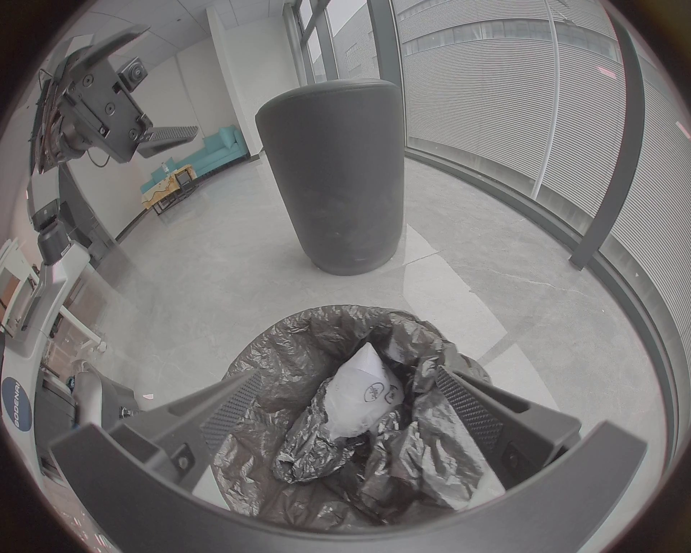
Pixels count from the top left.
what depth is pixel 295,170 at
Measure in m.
0.320 meters
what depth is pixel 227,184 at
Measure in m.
1.807 meters
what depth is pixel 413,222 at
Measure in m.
0.669 meters
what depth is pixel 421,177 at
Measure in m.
0.953 meters
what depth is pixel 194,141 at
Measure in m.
2.424 meters
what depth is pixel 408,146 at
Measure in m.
1.294 meters
